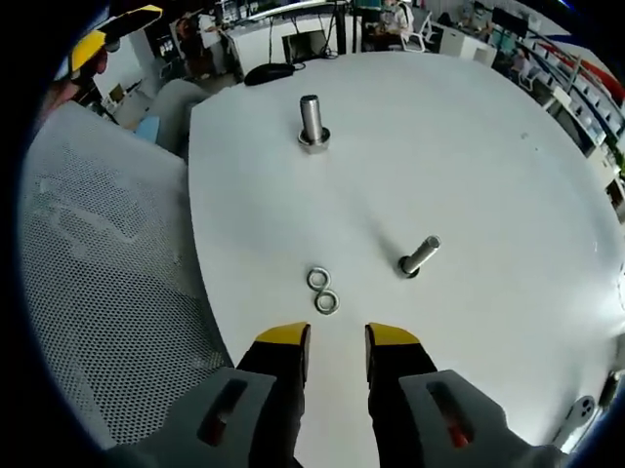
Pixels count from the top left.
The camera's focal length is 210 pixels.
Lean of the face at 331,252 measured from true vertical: 90 deg
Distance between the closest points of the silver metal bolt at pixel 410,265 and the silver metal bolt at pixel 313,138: 140 mm
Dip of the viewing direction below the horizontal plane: 64 deg
